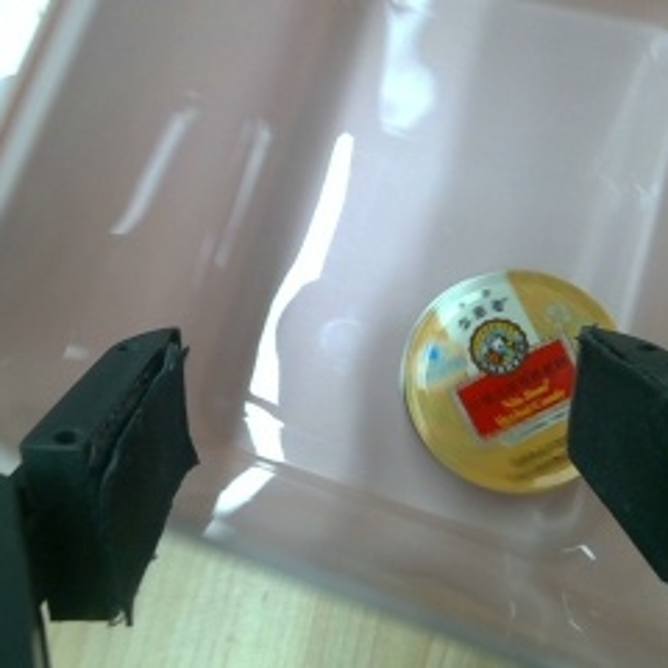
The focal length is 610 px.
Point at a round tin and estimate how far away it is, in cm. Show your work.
Pixel: (491, 343)
Edge pixels: (475, 482), (523, 271)
Apparent span = sqrt((523 - 475)^2 + (482 - 271)^2) = 216 px
Actual span ≈ 7.5 cm
Distance from the camera = focal length * actual span / apparent span = 610 * 7.5 / 216 = 21.2 cm
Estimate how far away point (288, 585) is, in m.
0.215
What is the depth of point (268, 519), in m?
0.220
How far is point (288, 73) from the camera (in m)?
0.245
